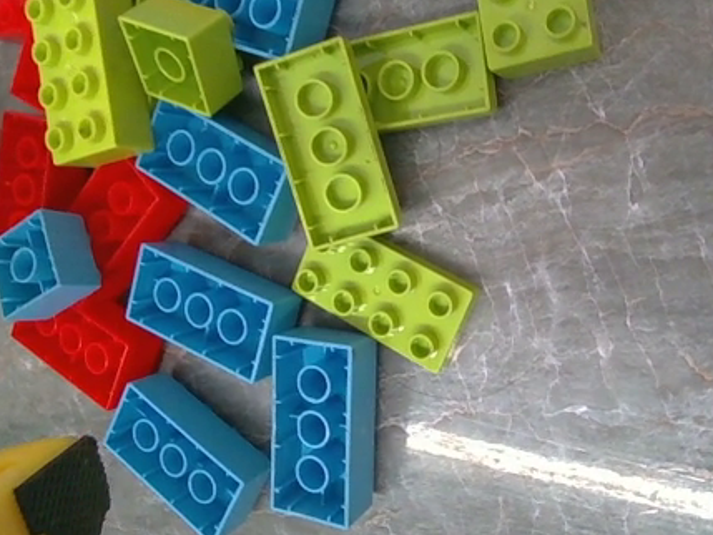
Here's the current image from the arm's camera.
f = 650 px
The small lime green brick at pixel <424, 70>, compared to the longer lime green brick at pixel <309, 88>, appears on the right side in the image.
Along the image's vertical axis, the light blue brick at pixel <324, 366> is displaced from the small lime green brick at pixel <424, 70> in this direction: down.
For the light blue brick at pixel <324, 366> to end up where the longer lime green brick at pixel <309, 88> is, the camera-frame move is 0.4 centimetres left, 9.3 centimetres up and 0.7 centimetres back.
